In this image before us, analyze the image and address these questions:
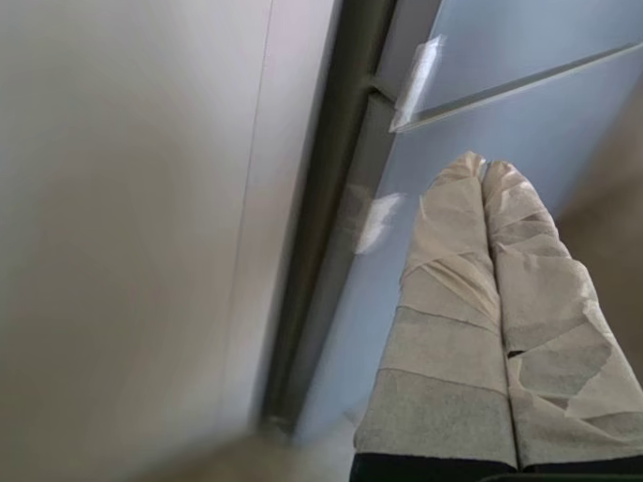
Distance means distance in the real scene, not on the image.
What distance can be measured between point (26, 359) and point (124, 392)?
177 millimetres

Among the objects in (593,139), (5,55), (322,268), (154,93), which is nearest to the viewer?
(5,55)

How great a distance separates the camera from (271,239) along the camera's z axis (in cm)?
76.4

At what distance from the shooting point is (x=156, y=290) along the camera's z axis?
26.92 inches

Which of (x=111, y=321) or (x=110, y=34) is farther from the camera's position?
(x=111, y=321)

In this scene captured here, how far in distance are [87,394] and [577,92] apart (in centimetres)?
73.8

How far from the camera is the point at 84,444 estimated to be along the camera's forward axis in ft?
2.65

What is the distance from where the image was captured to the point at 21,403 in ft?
2.19

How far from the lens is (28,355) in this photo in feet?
2.05

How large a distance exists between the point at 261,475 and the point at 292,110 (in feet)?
2.59

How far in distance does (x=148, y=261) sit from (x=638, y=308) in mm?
1416

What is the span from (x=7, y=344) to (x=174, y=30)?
322 mm

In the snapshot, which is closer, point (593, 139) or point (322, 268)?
point (322, 268)

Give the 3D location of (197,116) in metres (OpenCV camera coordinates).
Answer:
(-0.104, -0.107, 0.544)

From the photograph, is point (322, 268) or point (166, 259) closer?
point (166, 259)

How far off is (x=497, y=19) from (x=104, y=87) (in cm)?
34.6

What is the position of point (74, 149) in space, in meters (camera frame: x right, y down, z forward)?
(-0.180, -0.069, 0.488)

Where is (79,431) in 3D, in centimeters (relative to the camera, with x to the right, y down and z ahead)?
(-27.6, 22.1, 77.9)

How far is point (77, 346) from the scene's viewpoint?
2.170ft

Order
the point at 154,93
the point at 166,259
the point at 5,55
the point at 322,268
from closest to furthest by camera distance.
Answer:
the point at 5,55 < the point at 154,93 < the point at 166,259 < the point at 322,268

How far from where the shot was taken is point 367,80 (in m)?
0.60

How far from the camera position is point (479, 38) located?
0.56 metres

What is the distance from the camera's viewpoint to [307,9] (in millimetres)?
528
